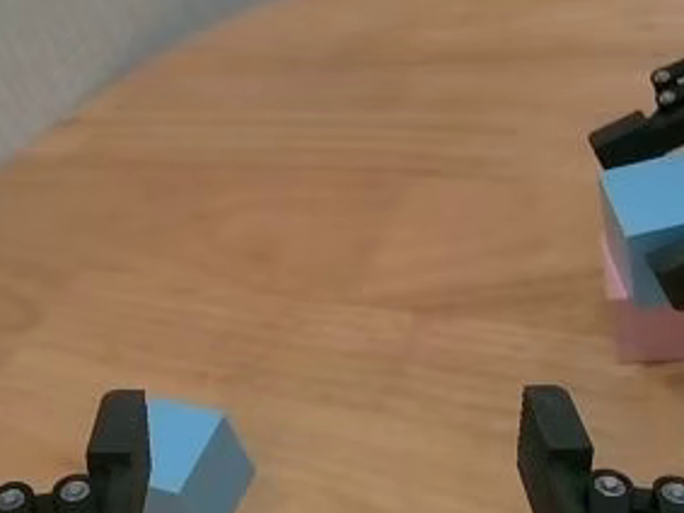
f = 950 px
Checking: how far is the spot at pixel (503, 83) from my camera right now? 43.9cm
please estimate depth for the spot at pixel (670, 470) 28.0cm
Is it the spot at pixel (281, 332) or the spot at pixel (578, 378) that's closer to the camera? the spot at pixel (578, 378)
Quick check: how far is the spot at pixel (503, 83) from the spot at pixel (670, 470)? 21.2cm
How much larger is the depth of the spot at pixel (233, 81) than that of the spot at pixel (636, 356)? 20.2cm
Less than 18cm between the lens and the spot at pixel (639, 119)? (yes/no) no
